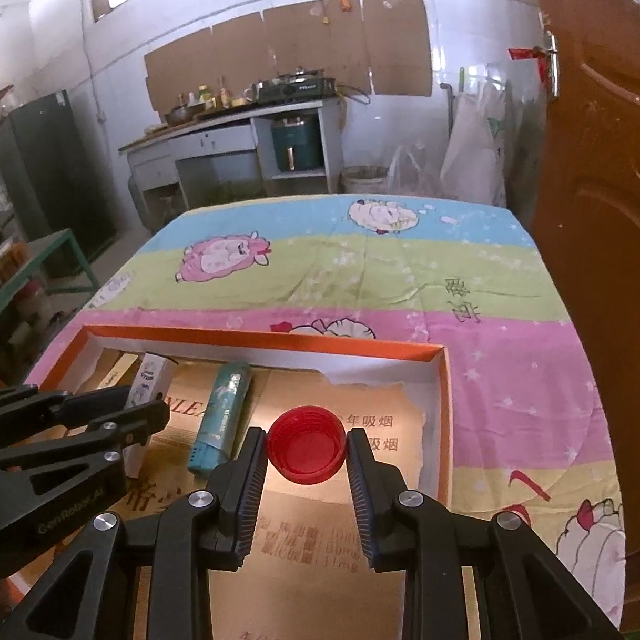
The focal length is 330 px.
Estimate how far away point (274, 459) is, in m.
0.12
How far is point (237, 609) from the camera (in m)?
0.12
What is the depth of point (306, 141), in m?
1.33
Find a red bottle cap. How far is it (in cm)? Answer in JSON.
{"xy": [307, 446], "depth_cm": 12.2}
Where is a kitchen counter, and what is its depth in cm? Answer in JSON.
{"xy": [231, 135], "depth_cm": 127.0}
